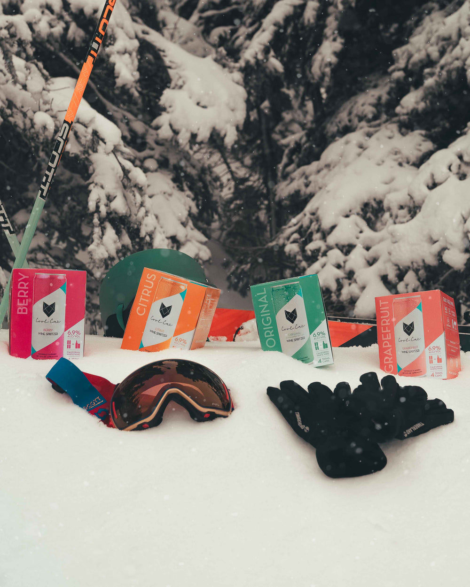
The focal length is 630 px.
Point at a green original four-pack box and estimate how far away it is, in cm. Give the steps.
Pixel: (293, 319)
Edges: (269, 281), (323, 364)
Apparent span = √((323 − 269)² + (364 − 281)²) = 99 px
True span ≈ 15.6 cm
Depth = focal length × true span / apparent span = 630 × 15.6 / 99 = 99.3 cm
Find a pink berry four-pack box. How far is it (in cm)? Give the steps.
Pixel: (47, 313)
Edges: (44, 358), (49, 269)
Apparent span = √((49 − 44)² + (358 − 269)²) = 89 px
True span ≈ 13.5 cm
Depth = focal length × true span / apparent span = 630 × 13.5 / 89 = 95.6 cm
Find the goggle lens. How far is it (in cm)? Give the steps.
Pixel: (166, 389)
Edges: (112, 401), (225, 386)
Apparent span = √((225 − 112)² + (401 − 386)²) = 114 px
True span ≈ 13.9 cm
Depth = focal length × true span / apparent span = 630 × 13.9 / 114 = 76.8 cm
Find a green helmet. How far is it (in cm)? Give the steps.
Pixel: (131, 278)
Edges: (100, 310), (184, 253)
Apparent span = √((184 − 100)² + (310 − 253)²) = 102 px
True span ≈ 19.2 cm
Depth = focal length × true span / apparent span = 630 × 19.2 / 102 = 118.6 cm
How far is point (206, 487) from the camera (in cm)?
68.7
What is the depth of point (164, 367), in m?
0.788
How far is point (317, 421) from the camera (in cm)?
76.4
